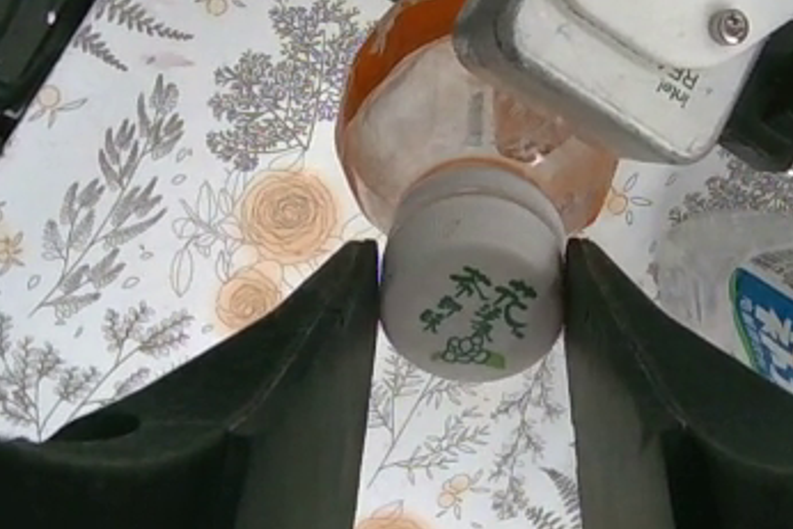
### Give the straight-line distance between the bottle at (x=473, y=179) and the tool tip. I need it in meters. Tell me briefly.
Approximately 0.015 m.

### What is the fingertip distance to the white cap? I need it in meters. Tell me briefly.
About 0.016 m from the white cap.

